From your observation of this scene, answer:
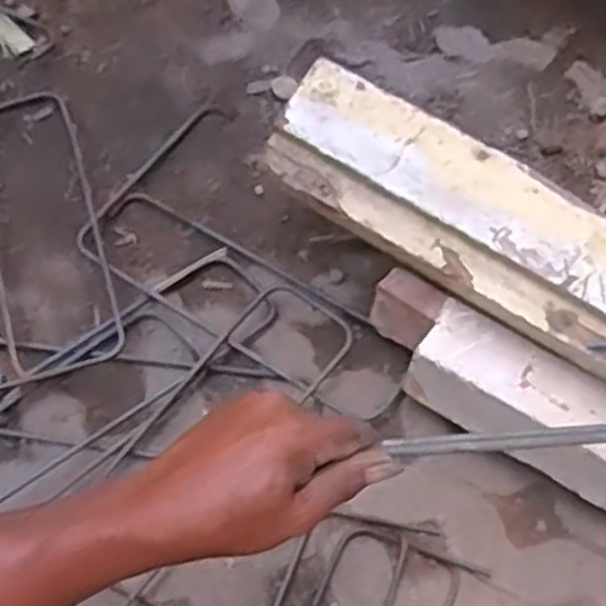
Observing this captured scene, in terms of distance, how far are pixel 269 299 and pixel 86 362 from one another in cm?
17.3

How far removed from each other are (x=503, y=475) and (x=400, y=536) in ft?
0.356

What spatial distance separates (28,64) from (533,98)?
0.542 metres

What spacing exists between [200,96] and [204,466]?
58.7cm

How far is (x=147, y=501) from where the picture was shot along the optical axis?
435mm

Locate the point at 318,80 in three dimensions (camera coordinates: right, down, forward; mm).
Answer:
(16, -190, 760)

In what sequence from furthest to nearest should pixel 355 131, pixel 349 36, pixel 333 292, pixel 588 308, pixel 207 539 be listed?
1. pixel 349 36
2. pixel 333 292
3. pixel 355 131
4. pixel 588 308
5. pixel 207 539

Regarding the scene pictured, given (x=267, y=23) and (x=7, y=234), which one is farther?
(x=267, y=23)

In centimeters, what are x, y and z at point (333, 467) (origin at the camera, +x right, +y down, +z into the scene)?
(1.7, 9.1, 46.4)

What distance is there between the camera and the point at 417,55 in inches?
38.04

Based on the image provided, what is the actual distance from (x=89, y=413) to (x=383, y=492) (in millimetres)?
277

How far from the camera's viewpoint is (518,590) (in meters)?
0.686

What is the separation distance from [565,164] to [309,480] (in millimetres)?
564

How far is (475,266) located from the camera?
27.42 inches

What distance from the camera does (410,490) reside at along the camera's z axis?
72.1cm

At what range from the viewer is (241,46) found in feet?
3.201

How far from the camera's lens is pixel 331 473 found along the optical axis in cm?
46.3

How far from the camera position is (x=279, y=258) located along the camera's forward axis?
0.860m

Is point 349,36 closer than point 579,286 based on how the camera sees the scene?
No

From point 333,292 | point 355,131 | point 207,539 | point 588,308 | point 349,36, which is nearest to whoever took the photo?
point 207,539

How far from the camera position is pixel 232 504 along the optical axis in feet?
1.424

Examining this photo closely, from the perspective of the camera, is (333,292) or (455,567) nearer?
(455,567)

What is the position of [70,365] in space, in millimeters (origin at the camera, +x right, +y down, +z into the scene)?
(-206, 59, 795)
